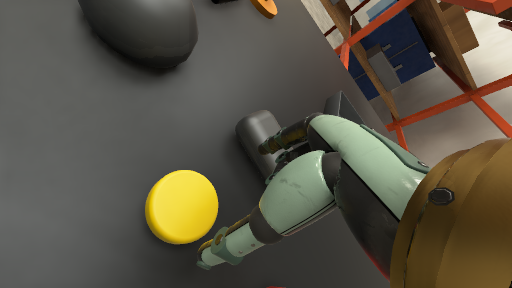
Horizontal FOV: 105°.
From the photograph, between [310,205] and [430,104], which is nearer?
[310,205]

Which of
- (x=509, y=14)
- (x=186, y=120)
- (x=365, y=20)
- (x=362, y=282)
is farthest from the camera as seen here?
(x=365, y=20)

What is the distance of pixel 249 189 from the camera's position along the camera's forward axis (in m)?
0.262

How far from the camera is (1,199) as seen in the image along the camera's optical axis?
123 millimetres

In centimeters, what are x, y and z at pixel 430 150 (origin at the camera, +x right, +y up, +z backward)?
(233.6, -8.7, -265.5)

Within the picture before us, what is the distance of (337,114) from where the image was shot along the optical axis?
47.3 cm

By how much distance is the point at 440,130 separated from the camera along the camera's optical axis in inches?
109.37

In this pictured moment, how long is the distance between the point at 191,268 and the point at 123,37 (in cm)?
22.8

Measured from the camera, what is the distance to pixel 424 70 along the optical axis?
292.9cm

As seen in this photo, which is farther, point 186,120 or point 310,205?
point 186,120

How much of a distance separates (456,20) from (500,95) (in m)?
1.297

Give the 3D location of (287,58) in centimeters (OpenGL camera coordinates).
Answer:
(8.3, 22.6, -52.5)

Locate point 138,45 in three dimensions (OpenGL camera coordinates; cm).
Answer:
(-11.9, 9.9, -20.0)

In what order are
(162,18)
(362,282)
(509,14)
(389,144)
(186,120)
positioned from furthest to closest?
(509,14)
(362,282)
(186,120)
(162,18)
(389,144)

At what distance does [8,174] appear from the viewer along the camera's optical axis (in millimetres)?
129

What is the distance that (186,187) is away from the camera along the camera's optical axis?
0.169m

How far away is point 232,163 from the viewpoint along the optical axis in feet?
0.852

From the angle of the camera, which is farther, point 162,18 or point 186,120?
point 186,120

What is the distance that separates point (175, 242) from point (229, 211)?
0.085 m

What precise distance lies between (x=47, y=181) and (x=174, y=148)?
0.097 m

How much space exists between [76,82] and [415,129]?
3955 mm

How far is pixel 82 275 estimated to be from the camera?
0.439 feet

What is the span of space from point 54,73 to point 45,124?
0.048 m
